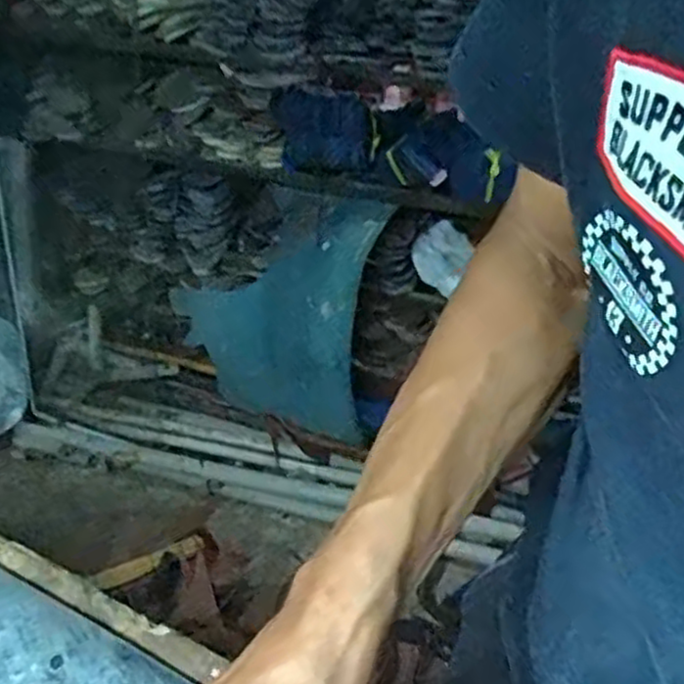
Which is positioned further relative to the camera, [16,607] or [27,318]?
[27,318]

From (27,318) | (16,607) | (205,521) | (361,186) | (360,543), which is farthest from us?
(27,318)

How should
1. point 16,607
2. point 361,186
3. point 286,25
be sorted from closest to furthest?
point 16,607
point 286,25
point 361,186

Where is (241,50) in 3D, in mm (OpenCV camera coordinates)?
(-194, -561, 1382)

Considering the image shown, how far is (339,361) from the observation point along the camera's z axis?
1.579m

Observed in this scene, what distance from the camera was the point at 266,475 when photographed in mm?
1697

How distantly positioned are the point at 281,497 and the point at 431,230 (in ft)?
2.231

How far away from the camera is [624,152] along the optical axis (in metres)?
0.237

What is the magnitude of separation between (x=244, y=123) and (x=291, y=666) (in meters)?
1.348

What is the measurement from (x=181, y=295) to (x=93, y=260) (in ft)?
0.761

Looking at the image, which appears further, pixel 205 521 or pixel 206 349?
pixel 206 349

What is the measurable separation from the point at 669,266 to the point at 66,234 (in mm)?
1701

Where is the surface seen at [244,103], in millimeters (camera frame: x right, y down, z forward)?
(-201, -490, 1479)

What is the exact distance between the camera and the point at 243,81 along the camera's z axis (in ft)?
4.762

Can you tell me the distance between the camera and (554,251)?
15.12 inches

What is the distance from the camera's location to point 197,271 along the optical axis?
1.734 m

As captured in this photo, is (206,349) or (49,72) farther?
(206,349)

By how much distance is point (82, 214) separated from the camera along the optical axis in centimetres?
170.6

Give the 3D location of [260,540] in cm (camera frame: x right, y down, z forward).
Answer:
(-17.7, 42.9, 159.4)

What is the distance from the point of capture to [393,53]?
134.7 centimetres

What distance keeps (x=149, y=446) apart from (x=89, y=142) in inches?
28.27

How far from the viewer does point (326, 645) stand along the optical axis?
30.9cm

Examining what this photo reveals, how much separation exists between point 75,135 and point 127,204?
0.622ft
